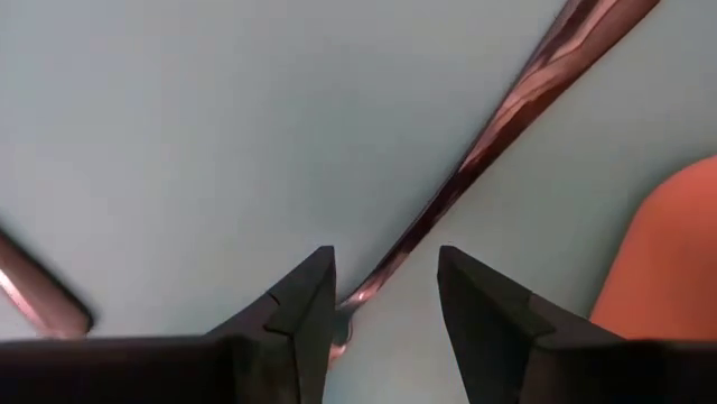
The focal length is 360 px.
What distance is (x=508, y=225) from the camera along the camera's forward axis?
0.12 meters

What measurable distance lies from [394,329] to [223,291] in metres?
0.06

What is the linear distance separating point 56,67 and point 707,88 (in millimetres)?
184

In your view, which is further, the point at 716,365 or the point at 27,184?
the point at 27,184

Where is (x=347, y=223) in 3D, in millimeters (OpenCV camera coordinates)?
(-3, 8, 118)

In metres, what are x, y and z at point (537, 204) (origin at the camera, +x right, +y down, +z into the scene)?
(0.057, 0.002, 0.115)

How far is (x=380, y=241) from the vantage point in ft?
0.40

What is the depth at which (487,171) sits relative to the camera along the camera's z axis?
0.364ft

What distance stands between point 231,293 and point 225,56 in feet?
0.26

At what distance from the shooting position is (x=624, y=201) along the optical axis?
114 mm

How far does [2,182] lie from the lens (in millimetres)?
114

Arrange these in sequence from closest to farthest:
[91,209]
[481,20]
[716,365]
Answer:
[716,365] < [481,20] < [91,209]

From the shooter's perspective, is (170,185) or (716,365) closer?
(716,365)

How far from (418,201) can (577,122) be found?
0.05 m

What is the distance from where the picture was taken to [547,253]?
0.398 ft

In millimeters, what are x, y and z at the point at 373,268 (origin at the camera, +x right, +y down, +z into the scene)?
(5, 24, 124)

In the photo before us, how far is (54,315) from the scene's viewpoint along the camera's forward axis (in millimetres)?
128

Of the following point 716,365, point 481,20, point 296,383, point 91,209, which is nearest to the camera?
point 716,365

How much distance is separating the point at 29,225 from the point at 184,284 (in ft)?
0.17

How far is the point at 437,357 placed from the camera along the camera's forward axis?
0.452 feet

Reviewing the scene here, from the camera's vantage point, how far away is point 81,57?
0.10m

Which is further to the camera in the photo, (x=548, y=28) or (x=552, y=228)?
(x=552, y=228)

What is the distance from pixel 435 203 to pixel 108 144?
10.2 centimetres
